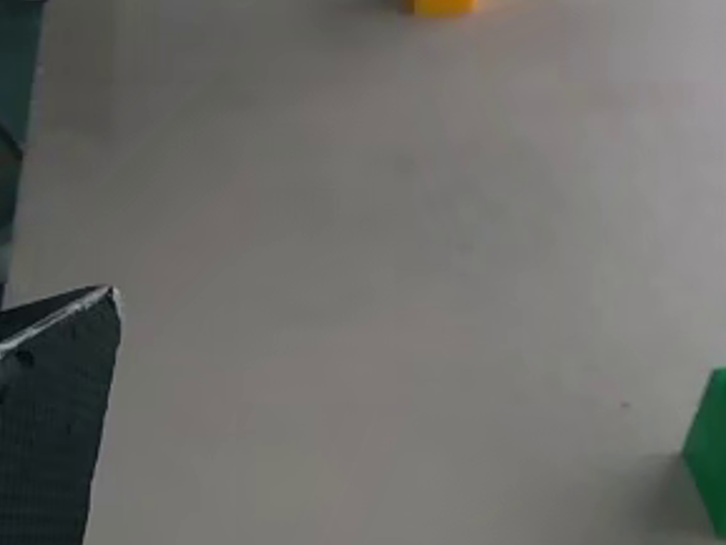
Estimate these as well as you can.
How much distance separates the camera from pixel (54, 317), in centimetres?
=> 8.9cm.
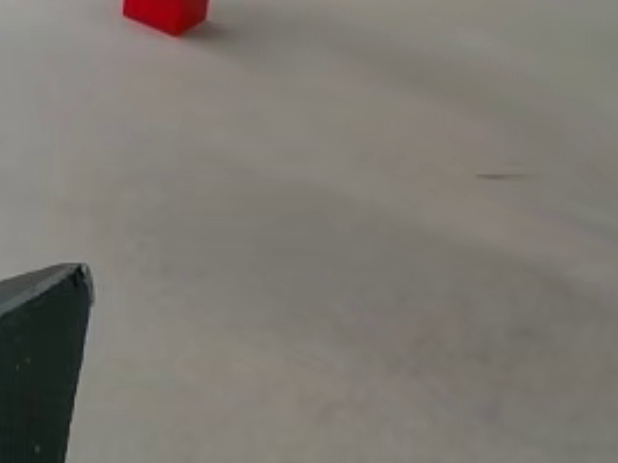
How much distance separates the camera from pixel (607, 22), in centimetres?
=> 56.5cm.
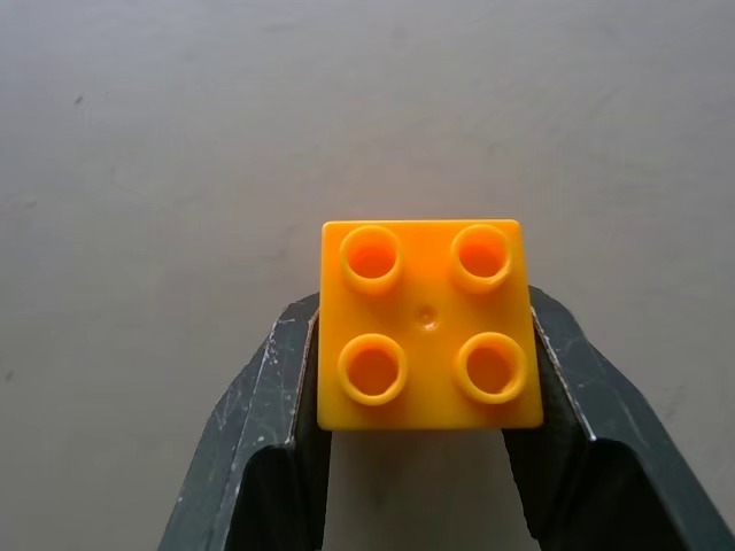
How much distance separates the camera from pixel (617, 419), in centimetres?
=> 6.1cm.
